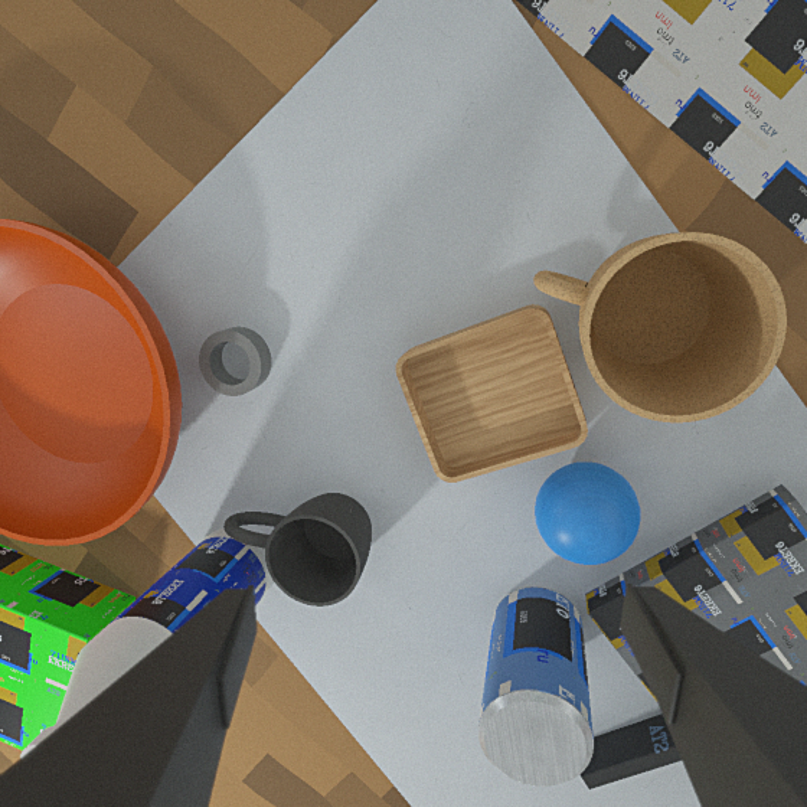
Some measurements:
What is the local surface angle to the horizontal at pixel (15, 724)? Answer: 0 degrees
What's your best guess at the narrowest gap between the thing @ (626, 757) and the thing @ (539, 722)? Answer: 71 mm
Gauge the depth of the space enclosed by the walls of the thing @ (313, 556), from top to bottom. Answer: 54 mm
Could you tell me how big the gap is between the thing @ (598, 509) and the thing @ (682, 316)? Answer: 56 mm
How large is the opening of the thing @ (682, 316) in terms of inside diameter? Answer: 86 mm
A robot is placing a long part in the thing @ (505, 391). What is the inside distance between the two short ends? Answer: 99 mm
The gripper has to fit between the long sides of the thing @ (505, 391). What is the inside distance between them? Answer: 88 mm
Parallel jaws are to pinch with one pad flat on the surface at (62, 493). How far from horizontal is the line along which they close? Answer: 52 degrees
